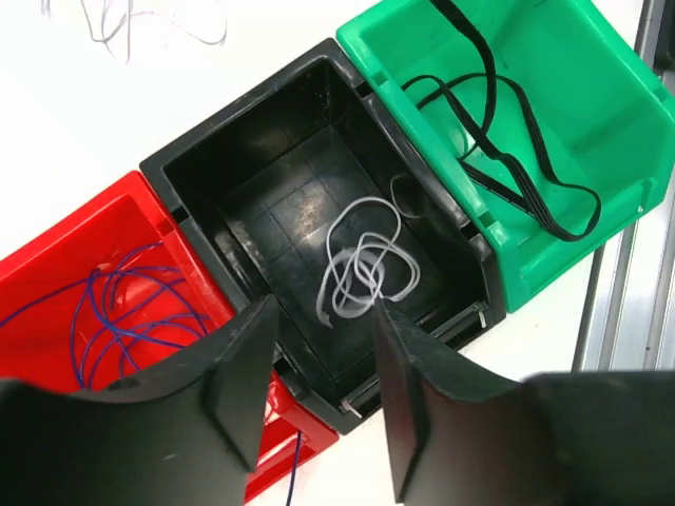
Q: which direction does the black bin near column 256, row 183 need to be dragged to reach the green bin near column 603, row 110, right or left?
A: right
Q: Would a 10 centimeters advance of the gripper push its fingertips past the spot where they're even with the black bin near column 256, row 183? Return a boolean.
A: False
